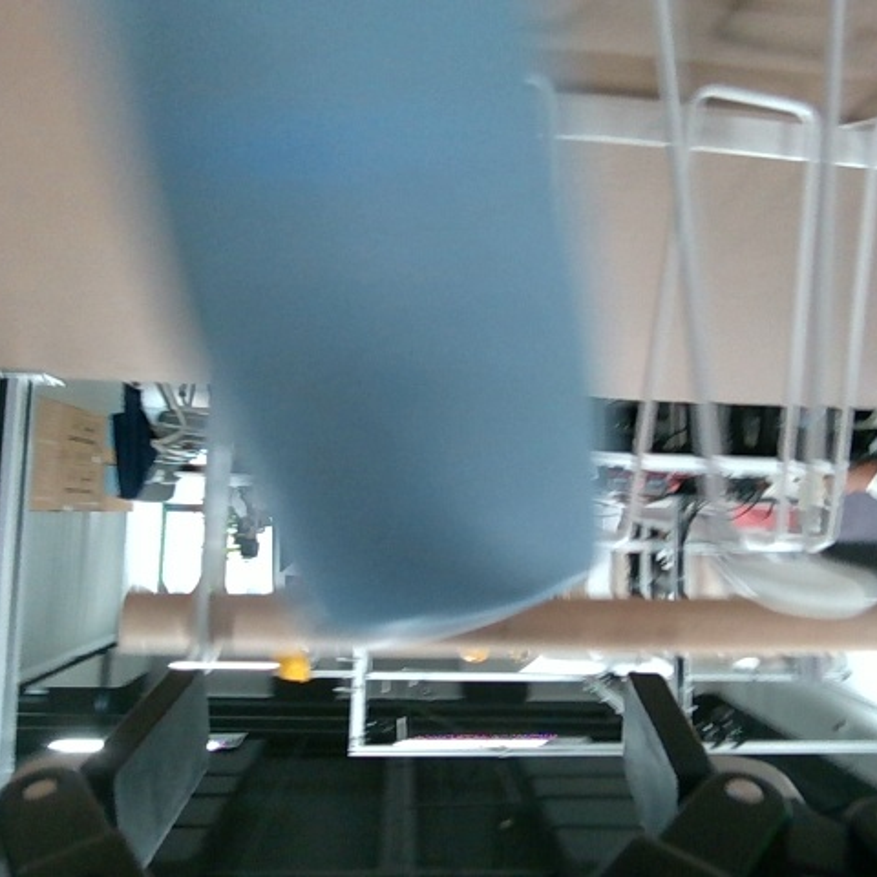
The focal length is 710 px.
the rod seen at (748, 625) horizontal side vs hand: right
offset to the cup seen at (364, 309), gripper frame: left 0.9cm / up 9.1cm / back 1.6cm
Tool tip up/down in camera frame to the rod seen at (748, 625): up
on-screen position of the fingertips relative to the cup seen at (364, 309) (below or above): below
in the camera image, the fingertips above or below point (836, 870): above
